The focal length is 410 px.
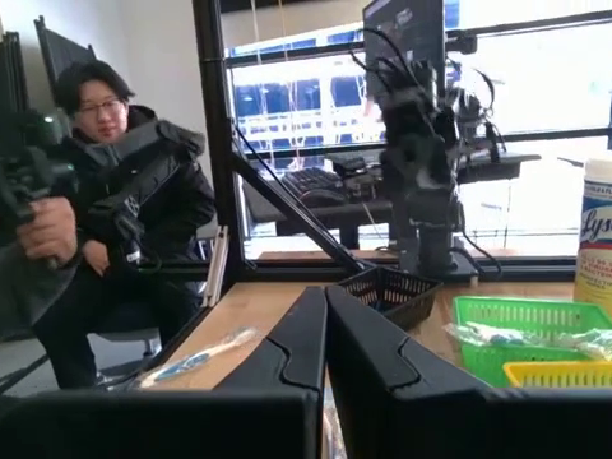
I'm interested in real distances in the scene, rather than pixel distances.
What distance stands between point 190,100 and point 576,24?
2778 millimetres

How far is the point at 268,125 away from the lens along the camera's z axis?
3.378 meters

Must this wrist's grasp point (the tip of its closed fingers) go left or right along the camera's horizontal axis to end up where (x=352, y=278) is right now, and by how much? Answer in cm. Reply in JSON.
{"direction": "right", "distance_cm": 6.0}

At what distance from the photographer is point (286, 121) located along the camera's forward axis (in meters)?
3.341

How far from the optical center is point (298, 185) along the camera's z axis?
1120mm

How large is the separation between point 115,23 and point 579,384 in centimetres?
338.1

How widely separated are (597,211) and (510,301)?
5.82 inches

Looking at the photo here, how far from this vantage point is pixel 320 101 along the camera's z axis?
127.43 inches

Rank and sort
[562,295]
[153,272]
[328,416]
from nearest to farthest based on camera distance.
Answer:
[328,416] < [562,295] < [153,272]

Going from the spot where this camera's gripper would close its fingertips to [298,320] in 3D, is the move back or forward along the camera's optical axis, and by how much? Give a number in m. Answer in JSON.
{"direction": "back", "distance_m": 0.027}

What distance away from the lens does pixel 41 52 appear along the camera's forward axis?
2.285 meters

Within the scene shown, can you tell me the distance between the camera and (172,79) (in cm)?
298.5

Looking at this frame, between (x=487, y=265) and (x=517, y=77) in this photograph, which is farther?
(x=517, y=77)

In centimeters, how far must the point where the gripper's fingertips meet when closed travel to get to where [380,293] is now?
53.7

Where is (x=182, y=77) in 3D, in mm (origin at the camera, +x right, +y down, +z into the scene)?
(-892, -1102, 2964)

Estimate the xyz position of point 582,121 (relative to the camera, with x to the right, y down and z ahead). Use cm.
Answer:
(200.1, -78.2, 306.9)

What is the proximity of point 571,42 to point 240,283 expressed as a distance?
130.72 inches

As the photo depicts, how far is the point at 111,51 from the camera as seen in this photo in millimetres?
2843

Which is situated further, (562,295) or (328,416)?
(562,295)

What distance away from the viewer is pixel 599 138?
3.051 m

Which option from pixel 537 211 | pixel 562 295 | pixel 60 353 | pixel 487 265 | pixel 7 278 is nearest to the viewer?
pixel 7 278

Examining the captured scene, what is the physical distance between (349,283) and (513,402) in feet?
1.861

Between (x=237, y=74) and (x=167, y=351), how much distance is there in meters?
3.119

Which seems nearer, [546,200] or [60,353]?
[60,353]

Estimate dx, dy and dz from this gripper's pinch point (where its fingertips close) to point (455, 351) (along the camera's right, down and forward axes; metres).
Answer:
(0.169, 0.124, 0.383)

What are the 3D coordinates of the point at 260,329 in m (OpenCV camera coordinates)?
(-0.063, 0.139, 0.576)

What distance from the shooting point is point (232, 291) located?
71.9 centimetres
